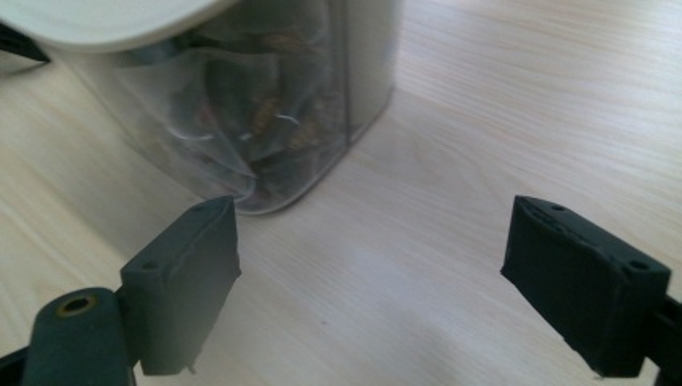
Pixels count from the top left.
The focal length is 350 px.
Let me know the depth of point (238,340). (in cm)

About 15.1 centimetres.

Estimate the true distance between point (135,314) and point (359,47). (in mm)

About 140 millimetres.

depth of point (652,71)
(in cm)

About 23.1 centimetres.

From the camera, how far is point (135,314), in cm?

About 6.3 centimetres.

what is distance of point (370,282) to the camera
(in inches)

About 6.4 inches.

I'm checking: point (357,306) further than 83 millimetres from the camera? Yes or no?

Yes.

